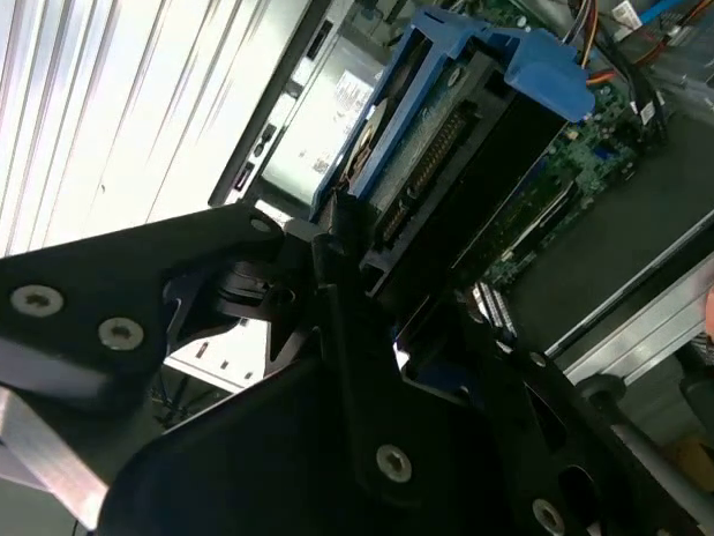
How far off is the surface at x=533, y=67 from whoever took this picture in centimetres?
approx. 9.5 cm

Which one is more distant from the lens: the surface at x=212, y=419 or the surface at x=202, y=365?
the surface at x=202, y=365

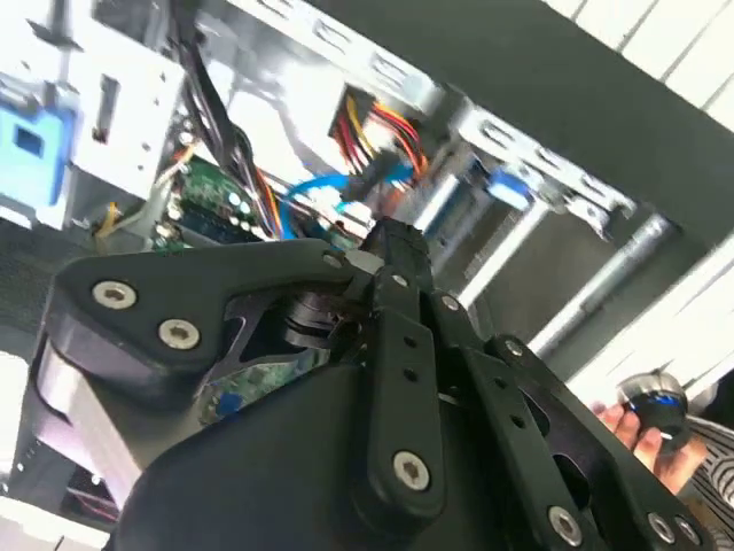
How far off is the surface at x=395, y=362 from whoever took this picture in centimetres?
approx. 8.2 cm

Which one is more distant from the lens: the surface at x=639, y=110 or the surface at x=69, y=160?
the surface at x=69, y=160

